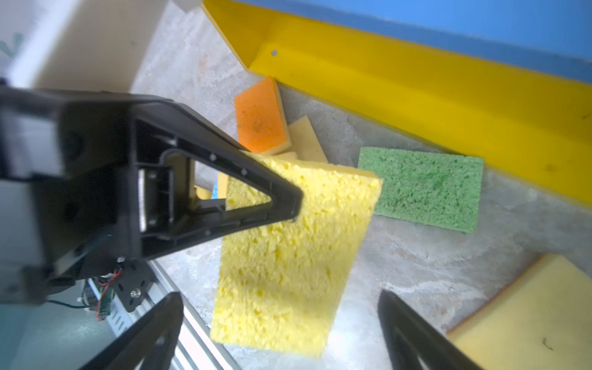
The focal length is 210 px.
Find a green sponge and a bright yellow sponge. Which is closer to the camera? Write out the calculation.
Green sponge: at (432, 182), depth ≈ 21.7 cm
Bright yellow sponge: at (286, 262), depth ≈ 11.7 cm
Comparison: 11.7 < 21.7
Closer to the camera: bright yellow sponge
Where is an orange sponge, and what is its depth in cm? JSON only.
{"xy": [262, 127], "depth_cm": 27.3}
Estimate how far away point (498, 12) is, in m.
0.111
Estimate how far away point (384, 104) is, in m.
0.253
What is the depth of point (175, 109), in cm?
9.9
